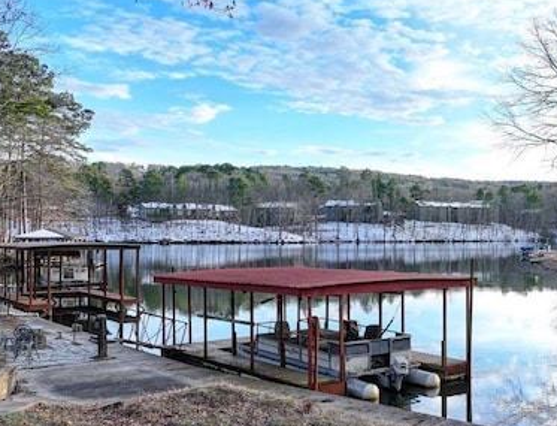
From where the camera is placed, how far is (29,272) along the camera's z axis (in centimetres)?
2485

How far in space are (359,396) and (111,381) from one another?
4.47 m

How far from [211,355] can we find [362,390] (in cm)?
414

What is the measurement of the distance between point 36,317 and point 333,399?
12.1 metres

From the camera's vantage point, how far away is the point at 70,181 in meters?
45.8

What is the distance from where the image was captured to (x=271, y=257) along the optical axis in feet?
197

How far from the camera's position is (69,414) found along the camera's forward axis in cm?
708

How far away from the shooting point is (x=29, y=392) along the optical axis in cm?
941

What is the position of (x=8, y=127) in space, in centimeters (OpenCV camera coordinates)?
(-1402, -441, 3697)

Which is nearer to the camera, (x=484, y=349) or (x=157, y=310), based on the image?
(x=484, y=349)

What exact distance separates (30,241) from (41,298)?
2.28 metres

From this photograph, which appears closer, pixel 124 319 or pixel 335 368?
pixel 335 368

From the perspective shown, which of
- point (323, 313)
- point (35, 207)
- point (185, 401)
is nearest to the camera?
point (185, 401)

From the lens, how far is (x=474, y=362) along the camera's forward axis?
16.3 meters

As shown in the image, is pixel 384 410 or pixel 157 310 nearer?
pixel 384 410

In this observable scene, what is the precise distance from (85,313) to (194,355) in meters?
11.5

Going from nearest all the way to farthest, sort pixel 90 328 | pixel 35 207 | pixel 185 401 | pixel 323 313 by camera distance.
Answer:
pixel 185 401 → pixel 90 328 → pixel 323 313 → pixel 35 207

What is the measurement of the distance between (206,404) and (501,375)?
9056 millimetres

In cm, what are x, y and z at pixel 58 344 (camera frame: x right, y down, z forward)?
(-443, 268, 1419)

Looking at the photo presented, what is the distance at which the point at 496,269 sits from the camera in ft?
155

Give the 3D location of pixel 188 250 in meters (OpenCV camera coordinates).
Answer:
(-9.82, 4.18, 76.44)

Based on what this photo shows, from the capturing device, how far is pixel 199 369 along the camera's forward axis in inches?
482

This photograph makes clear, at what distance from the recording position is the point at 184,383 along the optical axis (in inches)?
411
